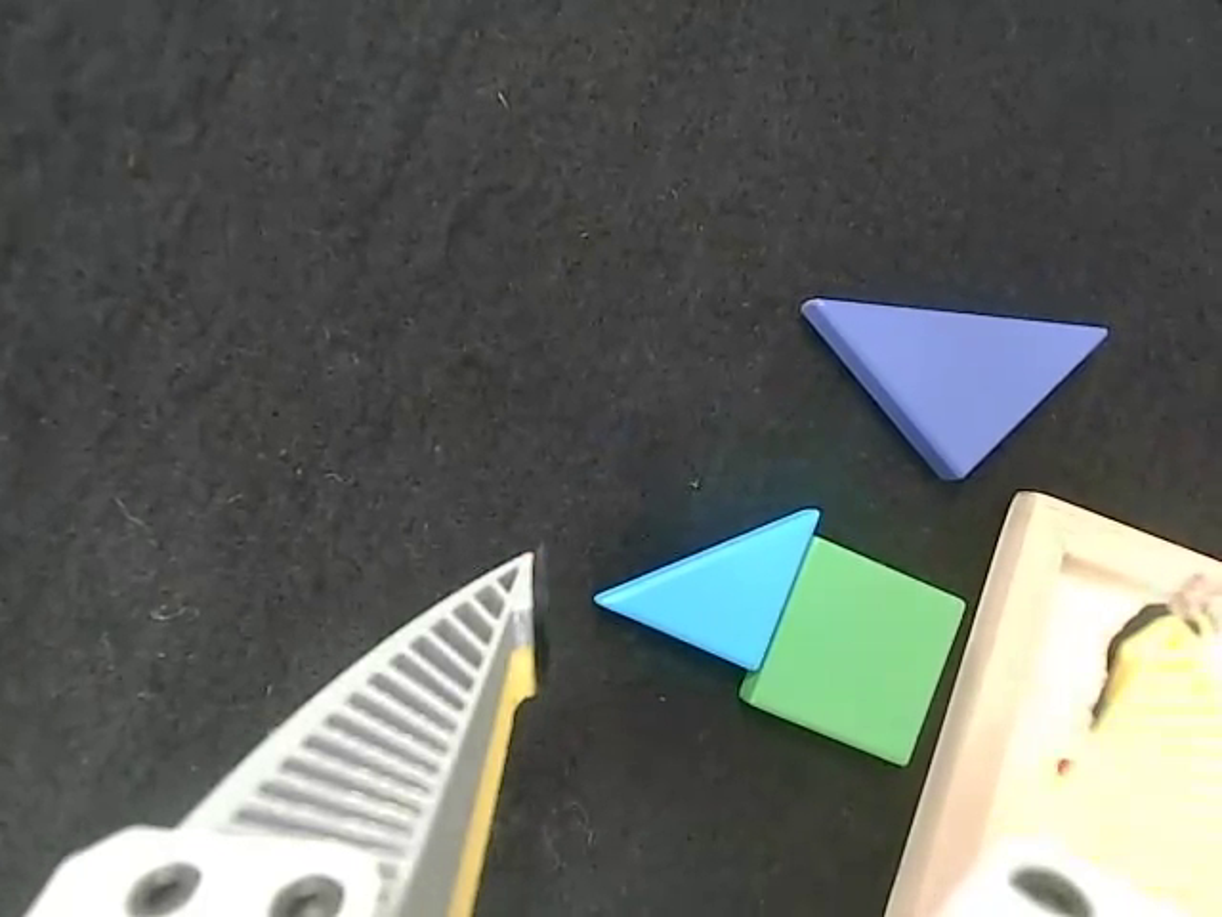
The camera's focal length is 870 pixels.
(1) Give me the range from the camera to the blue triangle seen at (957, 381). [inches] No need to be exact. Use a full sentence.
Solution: Measured from the camera, the blue triangle seen at (957, 381) is 7in away.
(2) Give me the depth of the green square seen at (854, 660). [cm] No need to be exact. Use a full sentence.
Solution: The depth of the green square seen at (854, 660) is 17cm.
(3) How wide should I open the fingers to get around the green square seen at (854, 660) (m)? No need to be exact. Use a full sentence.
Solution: Edge to edge, the green square seen at (854, 660) spans 0.03m.
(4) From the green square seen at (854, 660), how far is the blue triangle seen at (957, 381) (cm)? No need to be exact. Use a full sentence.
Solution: A straight line from the green square seen at (854, 660) to the blue triangle seen at (957, 381) would be 6cm long.
